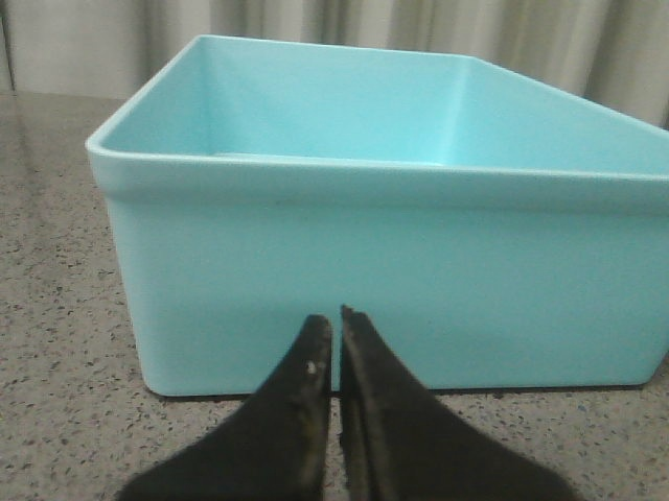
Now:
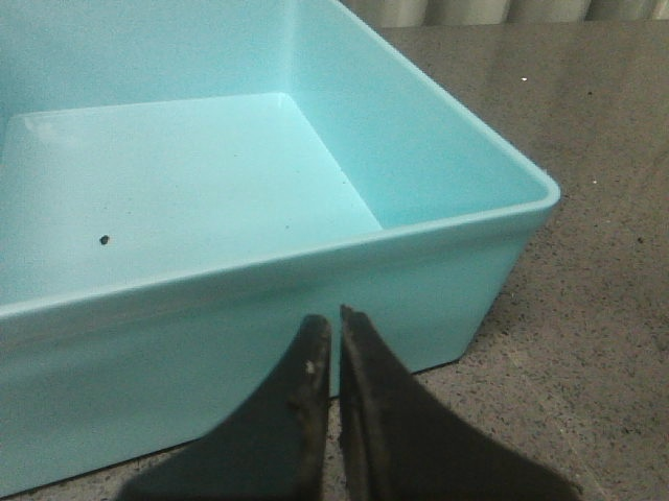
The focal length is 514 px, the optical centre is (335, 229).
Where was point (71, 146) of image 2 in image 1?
hidden
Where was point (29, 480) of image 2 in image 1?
[216, 378]
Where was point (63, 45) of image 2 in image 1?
[264, 101]
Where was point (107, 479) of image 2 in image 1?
hidden
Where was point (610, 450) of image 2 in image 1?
out of view
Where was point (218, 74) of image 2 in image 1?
[381, 141]
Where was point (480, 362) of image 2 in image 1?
[667, 395]
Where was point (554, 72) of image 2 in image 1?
out of view
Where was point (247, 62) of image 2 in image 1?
[408, 133]
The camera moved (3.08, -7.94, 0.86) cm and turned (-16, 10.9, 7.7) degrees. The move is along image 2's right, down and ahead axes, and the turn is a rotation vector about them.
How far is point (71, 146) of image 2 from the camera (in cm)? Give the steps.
Same point in image 1: hidden, so can't triangulate
Depth ~ 35.9 cm
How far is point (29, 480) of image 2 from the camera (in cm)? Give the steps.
Same point in image 1: (216, 378)
Lens distortion: small
Without the rotation = (216, 378) rotated by (16, -10.9, -7.7) degrees = (127, 256)
Parallax in y = 256 - 480 = -224 px
Pixels from centre = 256 - 229 = 27 px
Depth = (focal length * move down - pixels from centre * move ahead) / parallax = (514 * (-7.94) - 27 * 0.86) / (-224) = (-4081.16 - 23.22) / (-224) = -4104.38 / (-224) = 18.3 cm
